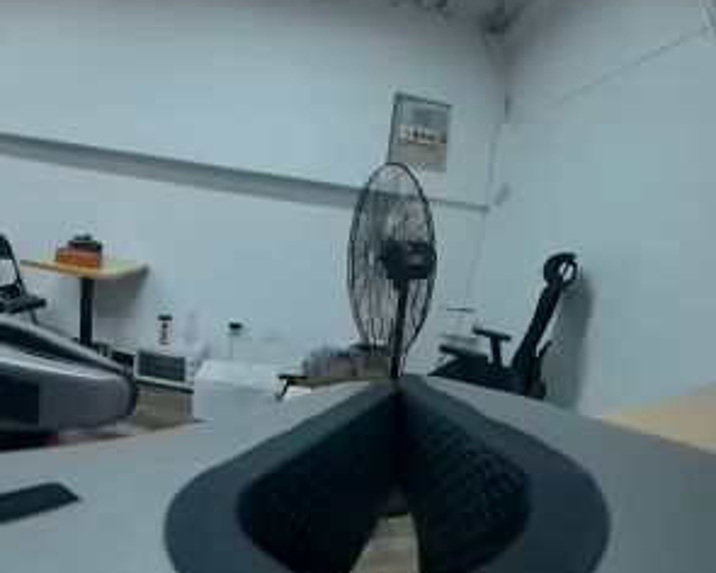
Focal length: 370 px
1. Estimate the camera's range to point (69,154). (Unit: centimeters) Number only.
206
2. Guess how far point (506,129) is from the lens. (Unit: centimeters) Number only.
236
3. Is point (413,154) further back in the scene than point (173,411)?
Yes.
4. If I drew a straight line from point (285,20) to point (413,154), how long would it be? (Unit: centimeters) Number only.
131
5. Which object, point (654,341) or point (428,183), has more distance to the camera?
point (428,183)
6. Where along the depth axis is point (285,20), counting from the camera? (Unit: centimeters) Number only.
208
